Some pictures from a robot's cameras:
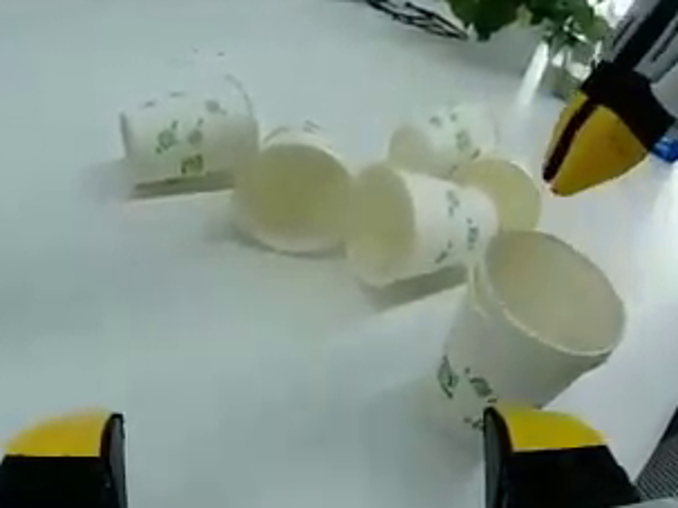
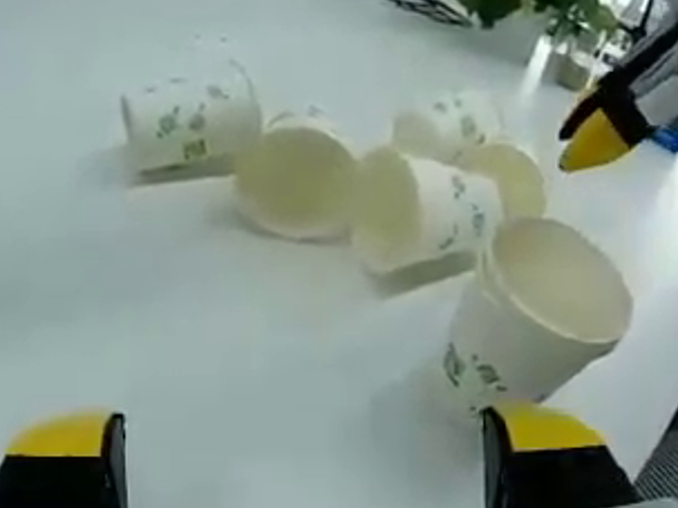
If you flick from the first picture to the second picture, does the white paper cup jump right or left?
Right.
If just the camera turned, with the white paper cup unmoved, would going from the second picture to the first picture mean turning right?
Yes.
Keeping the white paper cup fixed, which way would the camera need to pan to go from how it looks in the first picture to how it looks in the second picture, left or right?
Left.
